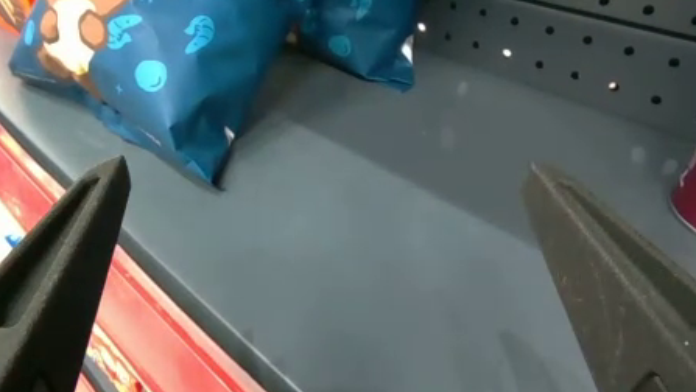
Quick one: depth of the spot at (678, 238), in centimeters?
roughly 30.2 centimeters
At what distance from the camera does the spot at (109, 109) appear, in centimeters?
roughly 30.6 centimeters
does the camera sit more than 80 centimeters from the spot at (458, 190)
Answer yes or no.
no
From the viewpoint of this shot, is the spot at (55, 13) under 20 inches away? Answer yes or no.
yes
